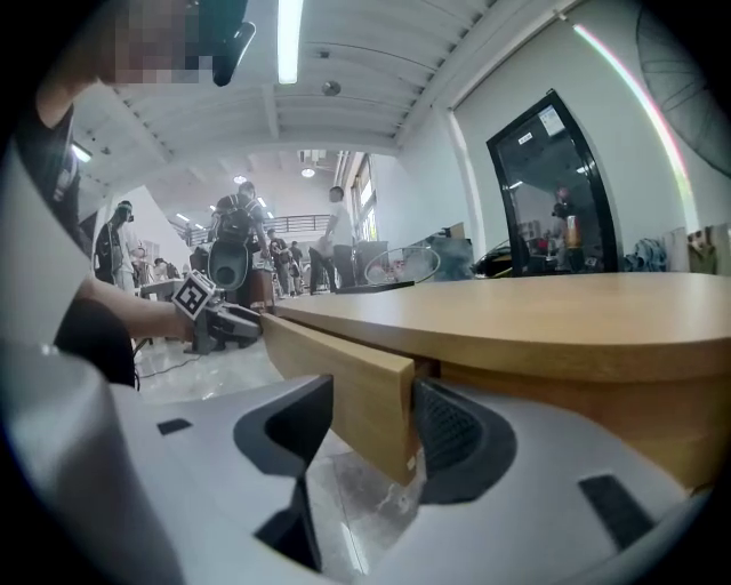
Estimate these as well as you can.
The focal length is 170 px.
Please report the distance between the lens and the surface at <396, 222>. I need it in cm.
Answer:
309.3 centimeters
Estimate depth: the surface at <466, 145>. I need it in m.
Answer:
1.506 meters
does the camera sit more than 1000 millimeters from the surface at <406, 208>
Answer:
yes
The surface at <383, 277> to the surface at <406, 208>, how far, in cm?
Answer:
134.2 centimeters
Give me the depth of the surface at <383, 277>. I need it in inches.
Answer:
90.5 inches
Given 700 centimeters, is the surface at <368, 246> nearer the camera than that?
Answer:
yes
